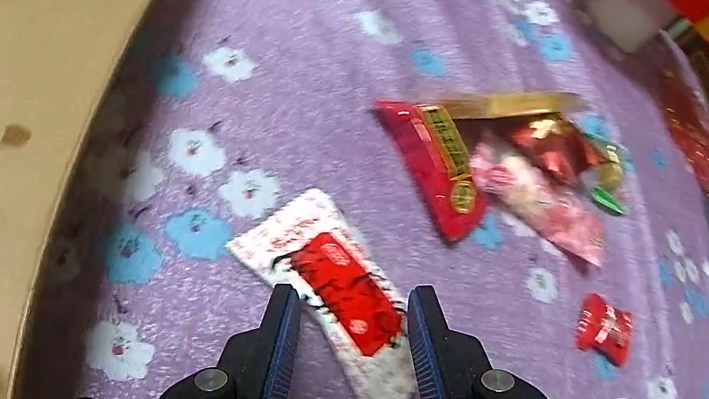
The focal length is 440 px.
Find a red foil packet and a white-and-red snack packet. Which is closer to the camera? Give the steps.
Red foil packet: at (431, 146), depth ≈ 17.7 cm
White-and-red snack packet: at (308, 248), depth ≈ 14.1 cm
Comparison: 14.1 < 17.7
Closer to the camera: white-and-red snack packet
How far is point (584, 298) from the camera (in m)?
0.21
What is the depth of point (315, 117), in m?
0.18
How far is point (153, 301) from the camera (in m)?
0.12
